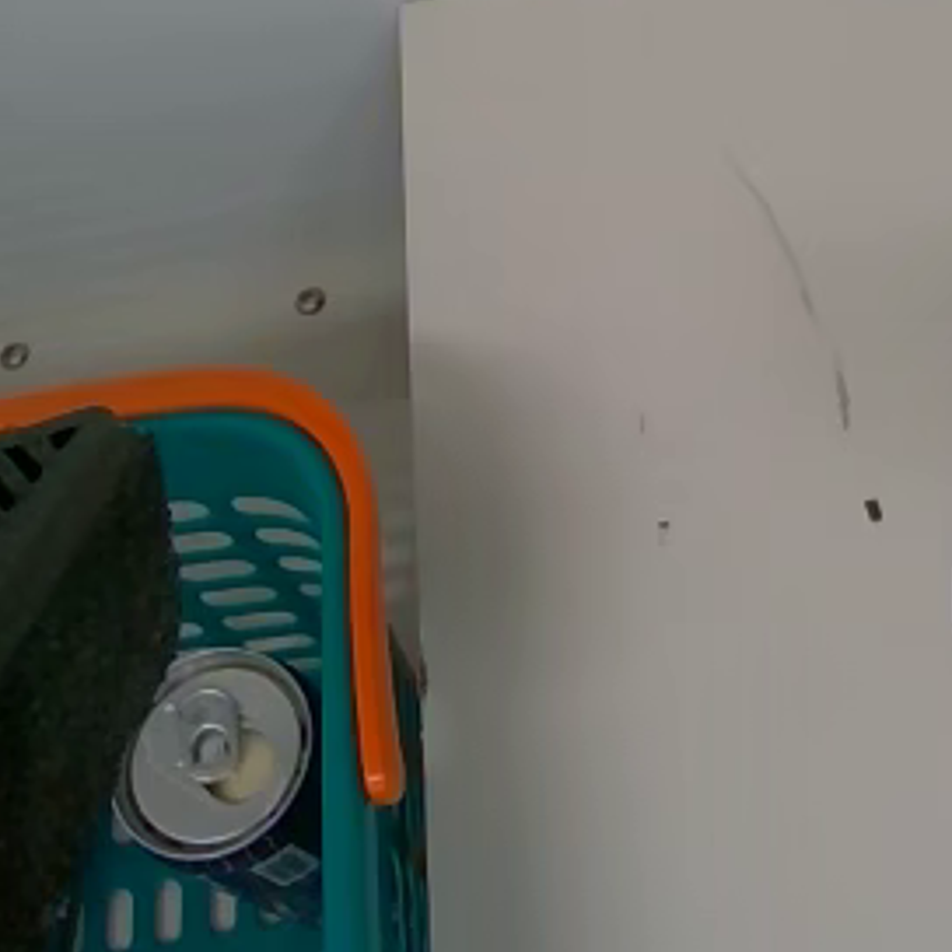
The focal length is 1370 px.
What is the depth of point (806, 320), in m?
0.407
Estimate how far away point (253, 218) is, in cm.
58.4
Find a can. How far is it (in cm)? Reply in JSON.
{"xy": [218, 796], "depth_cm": 34.3}
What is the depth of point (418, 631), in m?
0.390
